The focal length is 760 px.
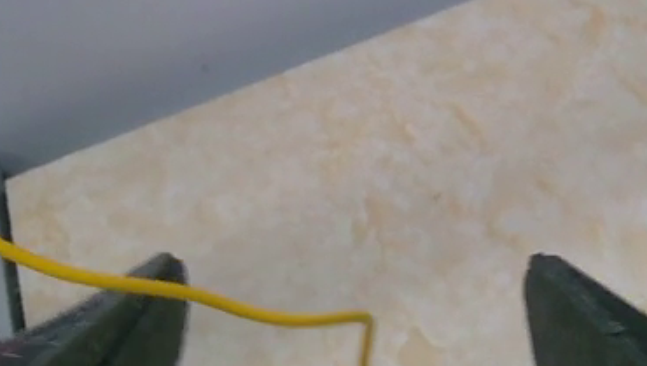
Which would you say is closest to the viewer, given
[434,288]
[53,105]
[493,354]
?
[493,354]

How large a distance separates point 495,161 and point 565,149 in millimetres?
57

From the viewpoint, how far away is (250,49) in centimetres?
74.5

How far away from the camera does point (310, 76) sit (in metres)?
0.70

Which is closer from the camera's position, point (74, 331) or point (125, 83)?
point (74, 331)

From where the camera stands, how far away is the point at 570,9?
707mm

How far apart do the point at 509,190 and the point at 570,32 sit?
0.20 meters

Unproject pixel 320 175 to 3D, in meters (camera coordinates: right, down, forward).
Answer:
(-0.001, -0.006, 0.618)

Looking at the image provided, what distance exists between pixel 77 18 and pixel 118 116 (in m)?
0.11

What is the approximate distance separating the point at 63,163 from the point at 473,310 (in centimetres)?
38.6

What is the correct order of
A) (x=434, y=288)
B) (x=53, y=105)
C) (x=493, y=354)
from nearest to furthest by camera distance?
(x=493, y=354), (x=434, y=288), (x=53, y=105)

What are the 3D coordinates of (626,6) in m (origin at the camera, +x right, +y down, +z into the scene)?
(0.289, -0.168, 0.695)

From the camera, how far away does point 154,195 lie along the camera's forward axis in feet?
2.09

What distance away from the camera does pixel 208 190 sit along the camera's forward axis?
63.0 cm

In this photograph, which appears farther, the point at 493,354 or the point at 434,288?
the point at 434,288

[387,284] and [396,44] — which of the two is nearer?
[387,284]

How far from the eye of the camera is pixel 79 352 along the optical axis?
0.10 m

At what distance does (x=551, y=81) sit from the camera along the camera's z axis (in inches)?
25.38

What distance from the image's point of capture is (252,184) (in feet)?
2.05

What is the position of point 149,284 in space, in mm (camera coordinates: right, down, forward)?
(-28, 17, 126)

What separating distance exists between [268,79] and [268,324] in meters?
0.27

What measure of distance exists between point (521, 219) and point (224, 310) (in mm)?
225

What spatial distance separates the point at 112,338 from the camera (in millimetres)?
107
